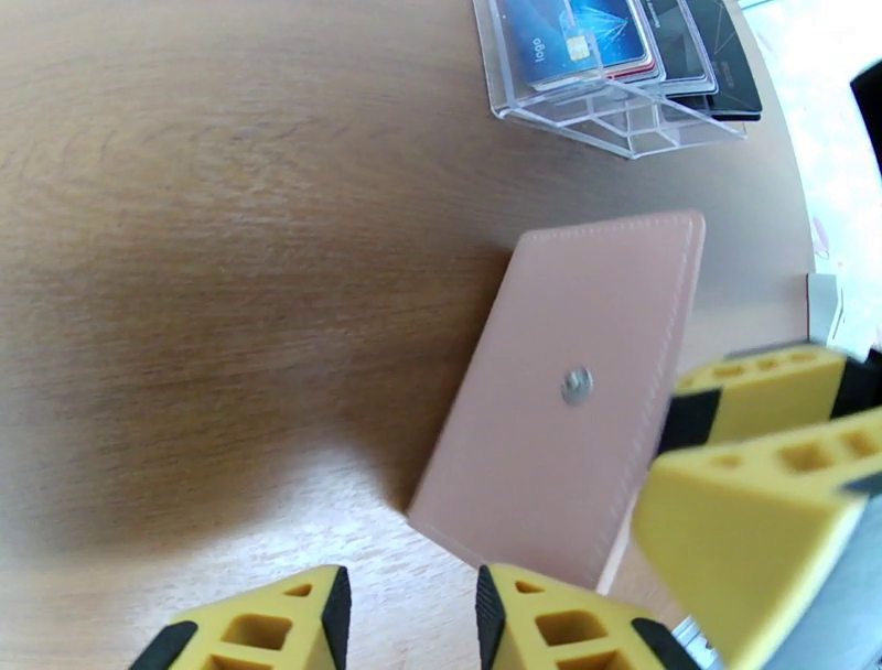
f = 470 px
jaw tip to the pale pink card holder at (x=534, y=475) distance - 1.5 inches
